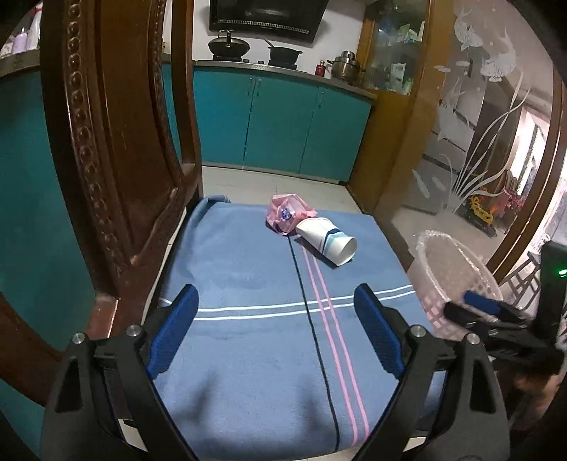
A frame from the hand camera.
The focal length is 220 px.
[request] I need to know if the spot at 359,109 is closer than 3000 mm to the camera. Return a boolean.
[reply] True
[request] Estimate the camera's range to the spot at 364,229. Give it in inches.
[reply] Roughly 17.2 in from the viewpoint.
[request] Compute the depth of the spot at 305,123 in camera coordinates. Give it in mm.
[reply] Roughly 1364 mm.
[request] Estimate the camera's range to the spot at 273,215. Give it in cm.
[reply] Approximately 37.5 cm.
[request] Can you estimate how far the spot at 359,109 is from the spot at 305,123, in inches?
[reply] It comes to 16.2 in.
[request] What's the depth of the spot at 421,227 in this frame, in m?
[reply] I'd say 0.868 m.
